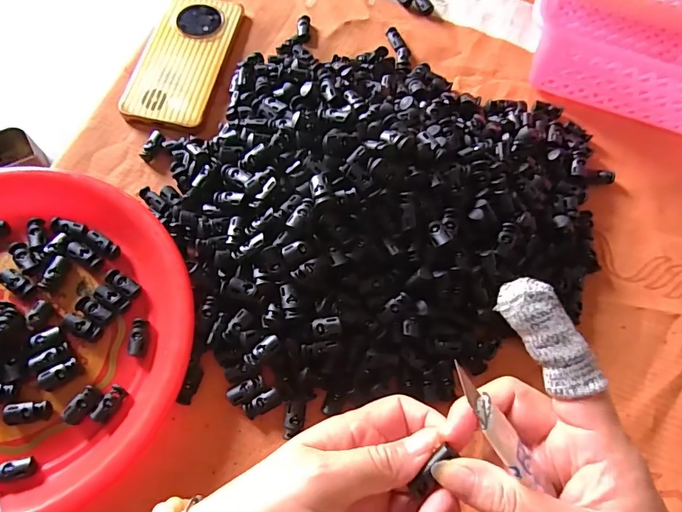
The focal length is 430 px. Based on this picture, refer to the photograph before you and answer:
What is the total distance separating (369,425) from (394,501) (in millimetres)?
39

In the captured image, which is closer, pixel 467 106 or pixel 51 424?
pixel 51 424

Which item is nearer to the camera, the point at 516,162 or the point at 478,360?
the point at 478,360

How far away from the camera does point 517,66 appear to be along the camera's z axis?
0.463m

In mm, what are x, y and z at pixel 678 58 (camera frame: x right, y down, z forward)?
(350, -204, 490)

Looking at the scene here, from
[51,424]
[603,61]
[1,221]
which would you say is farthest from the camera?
[603,61]

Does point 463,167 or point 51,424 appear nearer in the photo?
point 51,424

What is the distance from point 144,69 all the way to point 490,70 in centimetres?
33.9

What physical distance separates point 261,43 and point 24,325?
1.100 ft

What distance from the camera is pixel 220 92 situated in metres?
0.417

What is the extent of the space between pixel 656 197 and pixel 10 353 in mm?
547

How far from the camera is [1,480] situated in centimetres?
25.9

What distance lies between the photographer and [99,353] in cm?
30.4

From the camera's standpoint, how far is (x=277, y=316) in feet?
0.956

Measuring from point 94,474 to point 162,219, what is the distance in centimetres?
18.8

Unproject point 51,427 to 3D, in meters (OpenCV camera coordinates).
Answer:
(-0.198, 0.117, 0.278)

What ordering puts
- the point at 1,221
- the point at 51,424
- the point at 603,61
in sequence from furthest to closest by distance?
the point at 603,61, the point at 1,221, the point at 51,424

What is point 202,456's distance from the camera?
0.952 ft

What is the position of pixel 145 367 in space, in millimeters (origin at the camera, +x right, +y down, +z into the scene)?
(-143, 82, 304)

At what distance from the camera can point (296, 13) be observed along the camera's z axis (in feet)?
1.546

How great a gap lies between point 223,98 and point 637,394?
0.430 m

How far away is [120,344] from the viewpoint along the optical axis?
30.9cm

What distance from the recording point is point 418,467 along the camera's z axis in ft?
0.631
